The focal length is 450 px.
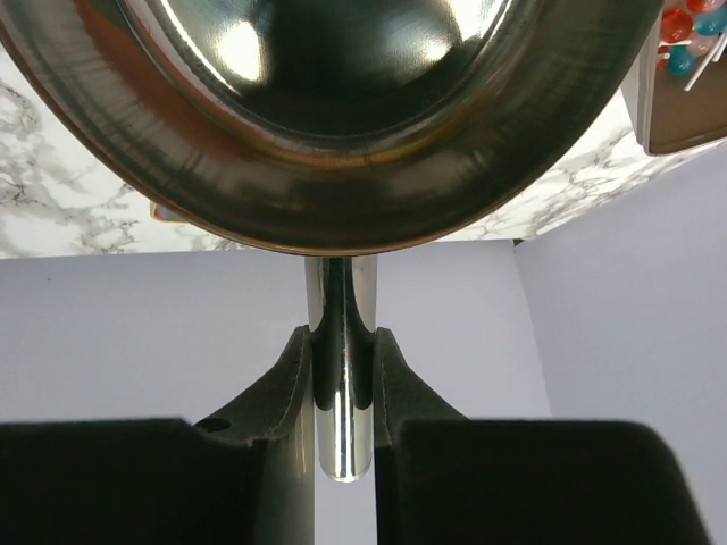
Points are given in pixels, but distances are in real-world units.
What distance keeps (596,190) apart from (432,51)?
1.432ft

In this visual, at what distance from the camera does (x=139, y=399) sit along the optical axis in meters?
0.473

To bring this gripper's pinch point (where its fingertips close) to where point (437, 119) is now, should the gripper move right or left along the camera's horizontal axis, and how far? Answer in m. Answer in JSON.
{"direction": "right", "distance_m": 0.025}

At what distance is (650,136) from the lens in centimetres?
25.2

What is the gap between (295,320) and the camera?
55.1 centimetres

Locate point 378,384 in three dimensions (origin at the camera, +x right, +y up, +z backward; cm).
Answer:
(0.3, -2.3, -9.4)

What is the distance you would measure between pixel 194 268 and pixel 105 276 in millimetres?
94

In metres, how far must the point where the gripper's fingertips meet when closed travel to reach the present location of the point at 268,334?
0.407

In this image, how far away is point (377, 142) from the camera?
0.385 ft

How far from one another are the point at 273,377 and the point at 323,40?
8.1 centimetres

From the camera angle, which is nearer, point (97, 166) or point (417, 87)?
point (417, 87)

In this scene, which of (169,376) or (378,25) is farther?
(169,376)

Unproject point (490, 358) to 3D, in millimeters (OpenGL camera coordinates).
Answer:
(176, -119, -635)

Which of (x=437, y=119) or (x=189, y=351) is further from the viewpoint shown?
(x=189, y=351)

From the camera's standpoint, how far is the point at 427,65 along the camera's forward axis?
112 mm

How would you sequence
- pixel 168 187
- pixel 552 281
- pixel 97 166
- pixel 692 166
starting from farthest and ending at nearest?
pixel 552 281
pixel 692 166
pixel 97 166
pixel 168 187

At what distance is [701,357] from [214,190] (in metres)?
0.514

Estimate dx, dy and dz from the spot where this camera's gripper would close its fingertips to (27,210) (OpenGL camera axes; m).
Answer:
(-0.248, 0.068, -0.181)

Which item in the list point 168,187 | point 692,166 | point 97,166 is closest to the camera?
point 168,187

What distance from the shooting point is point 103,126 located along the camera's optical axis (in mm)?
91

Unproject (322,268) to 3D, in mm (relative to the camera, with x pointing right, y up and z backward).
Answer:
(-11, 2, -114)

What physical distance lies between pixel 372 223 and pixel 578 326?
0.559 meters

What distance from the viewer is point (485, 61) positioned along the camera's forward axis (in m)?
0.111

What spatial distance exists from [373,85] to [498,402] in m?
0.584

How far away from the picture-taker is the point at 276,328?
0.541m

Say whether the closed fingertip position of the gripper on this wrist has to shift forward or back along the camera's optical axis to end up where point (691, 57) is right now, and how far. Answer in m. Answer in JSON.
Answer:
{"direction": "forward", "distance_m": 0.090}

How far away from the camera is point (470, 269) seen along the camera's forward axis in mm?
663
